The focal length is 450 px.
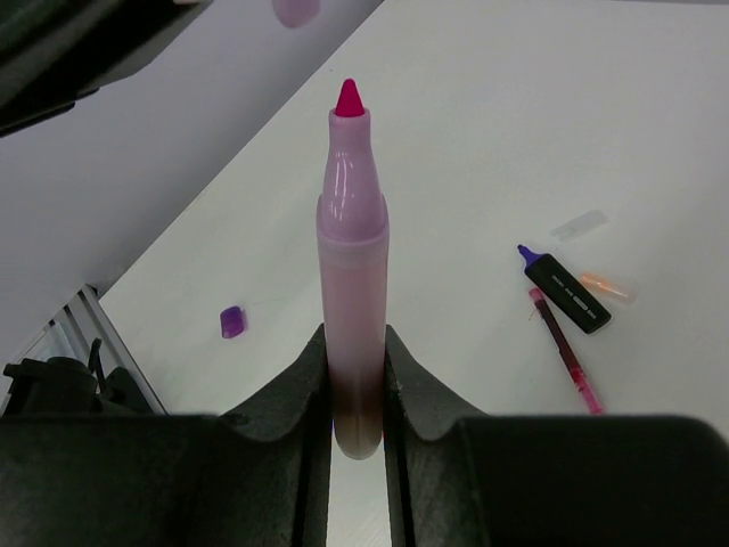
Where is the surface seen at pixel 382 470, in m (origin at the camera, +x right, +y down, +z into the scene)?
(0.016, 0.161, 0.365)

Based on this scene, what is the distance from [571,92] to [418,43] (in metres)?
0.27

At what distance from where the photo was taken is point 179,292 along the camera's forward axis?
0.59 meters

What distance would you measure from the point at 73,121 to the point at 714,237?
2.405 feet

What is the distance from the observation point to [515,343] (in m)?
0.37

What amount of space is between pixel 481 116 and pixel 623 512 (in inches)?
21.45

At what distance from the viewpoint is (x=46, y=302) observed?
671 mm

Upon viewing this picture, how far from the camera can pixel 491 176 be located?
47.1 centimetres

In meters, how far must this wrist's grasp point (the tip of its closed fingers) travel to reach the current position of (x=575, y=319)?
0.27

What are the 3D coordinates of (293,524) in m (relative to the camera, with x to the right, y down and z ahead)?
(-0.010, 0.037, 0.065)

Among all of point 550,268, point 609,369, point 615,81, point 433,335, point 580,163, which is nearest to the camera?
point 609,369

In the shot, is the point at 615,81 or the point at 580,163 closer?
the point at 580,163

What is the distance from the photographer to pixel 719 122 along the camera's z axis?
0.40 metres

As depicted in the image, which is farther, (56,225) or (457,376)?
(56,225)

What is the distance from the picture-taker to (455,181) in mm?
487

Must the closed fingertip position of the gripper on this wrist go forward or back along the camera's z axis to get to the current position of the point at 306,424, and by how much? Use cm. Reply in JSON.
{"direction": "back", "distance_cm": 7.5}

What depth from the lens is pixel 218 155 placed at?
2.465 ft

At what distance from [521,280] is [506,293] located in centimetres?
1.7

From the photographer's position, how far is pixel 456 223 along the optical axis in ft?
1.50

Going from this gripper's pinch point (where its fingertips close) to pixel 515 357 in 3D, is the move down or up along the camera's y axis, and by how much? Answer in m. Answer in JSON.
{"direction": "down", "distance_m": 0.047}

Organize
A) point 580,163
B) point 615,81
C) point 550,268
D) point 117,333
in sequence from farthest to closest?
point 117,333 → point 615,81 → point 580,163 → point 550,268

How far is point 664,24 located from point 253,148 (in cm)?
54.9

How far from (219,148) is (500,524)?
0.79 metres

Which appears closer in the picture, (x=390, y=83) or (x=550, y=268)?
(x=550, y=268)

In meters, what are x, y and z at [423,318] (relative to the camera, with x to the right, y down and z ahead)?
(0.057, 0.041, 0.419)

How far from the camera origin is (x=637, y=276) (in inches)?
14.06

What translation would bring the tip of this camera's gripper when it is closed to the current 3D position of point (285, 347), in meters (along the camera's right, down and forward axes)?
(-0.079, 0.056, 0.321)
